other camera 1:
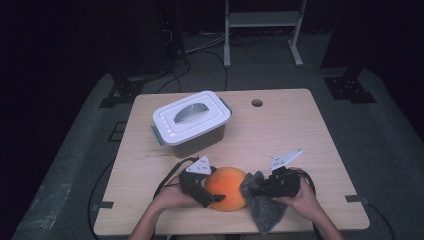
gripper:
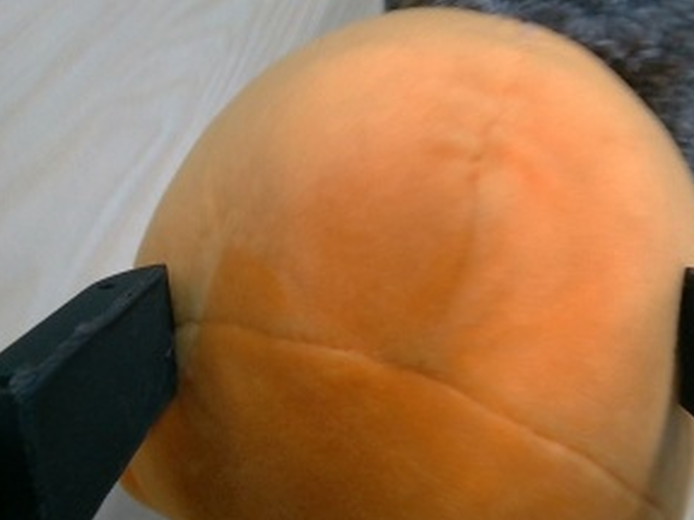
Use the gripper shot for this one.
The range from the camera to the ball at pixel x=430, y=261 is 0.075 m.
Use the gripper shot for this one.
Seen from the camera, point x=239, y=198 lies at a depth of 0.086 m.
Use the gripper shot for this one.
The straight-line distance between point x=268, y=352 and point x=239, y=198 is 0.025 m.
